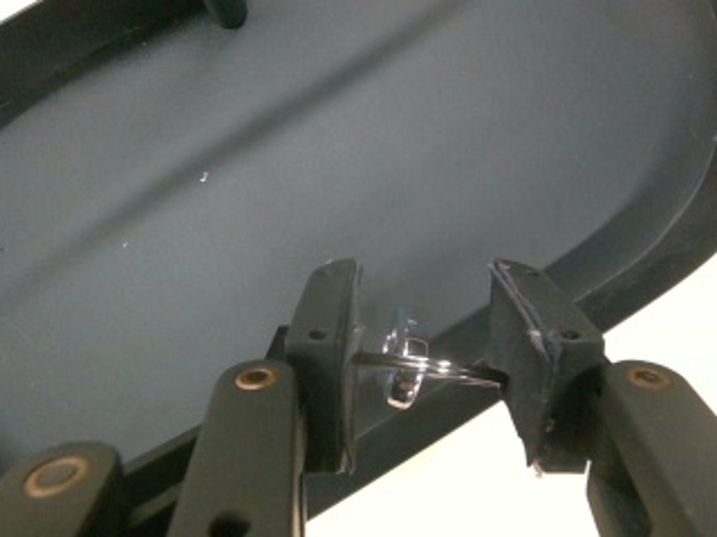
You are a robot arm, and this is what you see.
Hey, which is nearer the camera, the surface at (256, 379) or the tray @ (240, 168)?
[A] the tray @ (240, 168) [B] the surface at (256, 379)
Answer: B
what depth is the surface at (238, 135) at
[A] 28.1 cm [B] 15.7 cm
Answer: B
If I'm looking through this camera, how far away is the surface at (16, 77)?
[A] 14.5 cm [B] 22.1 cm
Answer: A
